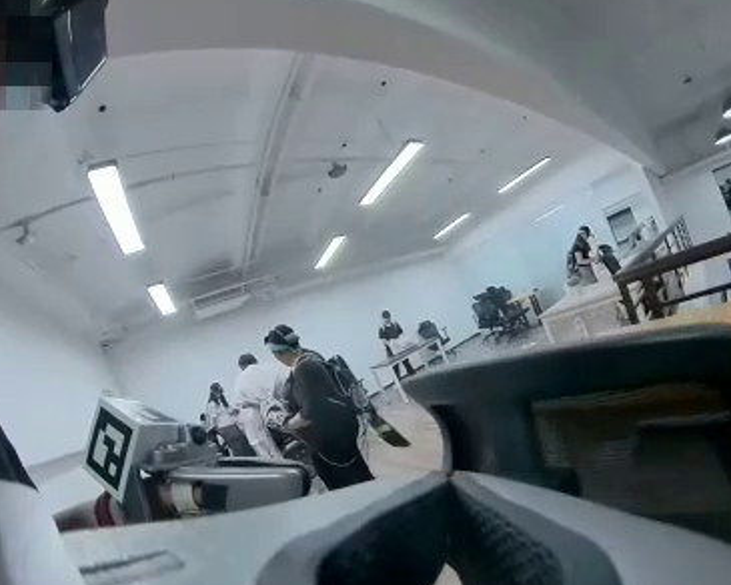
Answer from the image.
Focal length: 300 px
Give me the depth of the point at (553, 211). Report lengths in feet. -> Around 19.0 ft.
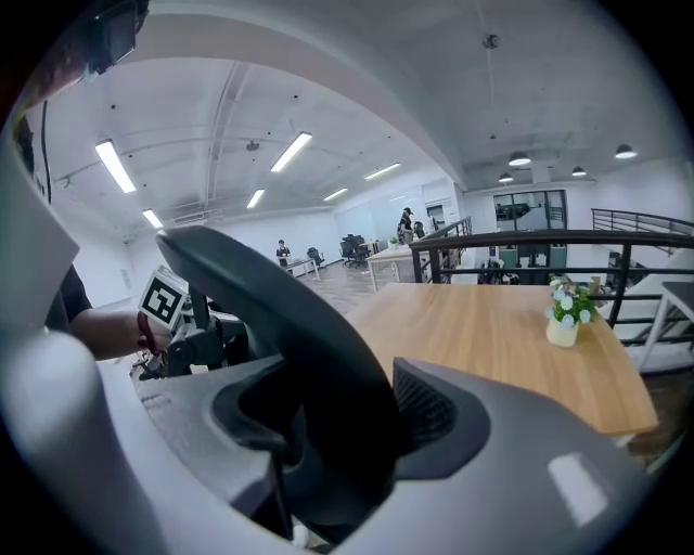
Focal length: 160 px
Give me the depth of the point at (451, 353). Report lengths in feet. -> Around 1.6 ft.
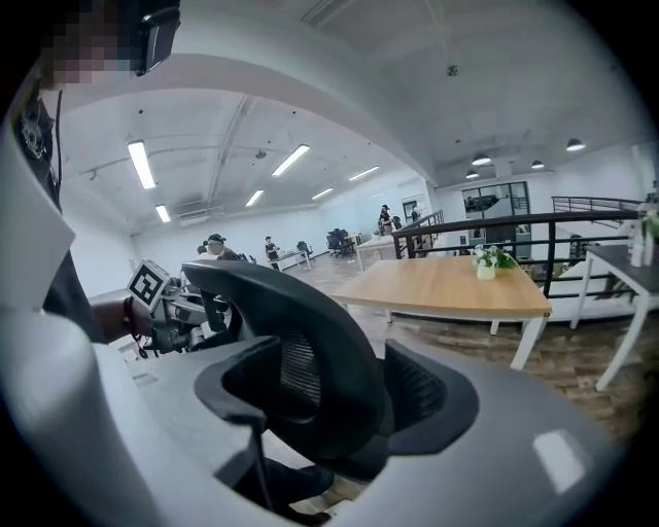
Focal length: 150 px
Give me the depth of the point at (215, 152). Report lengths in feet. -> Around 8.8 ft.
